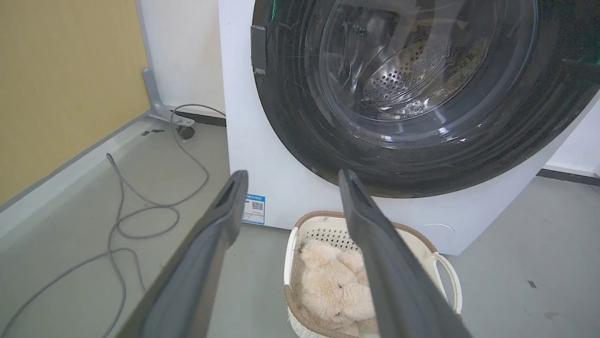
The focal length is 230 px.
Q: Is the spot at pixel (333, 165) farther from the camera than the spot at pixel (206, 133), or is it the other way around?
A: That would be the spot at pixel (206, 133).
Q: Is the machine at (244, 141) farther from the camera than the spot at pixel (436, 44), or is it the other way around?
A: The machine at (244, 141) is the farther one.
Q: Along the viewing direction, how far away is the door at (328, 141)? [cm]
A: 41.3 centimeters.
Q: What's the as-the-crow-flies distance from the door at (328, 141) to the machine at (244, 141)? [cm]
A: Roughly 16.8 centimeters.
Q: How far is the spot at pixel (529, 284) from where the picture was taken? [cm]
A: Approximately 58.3 centimeters.
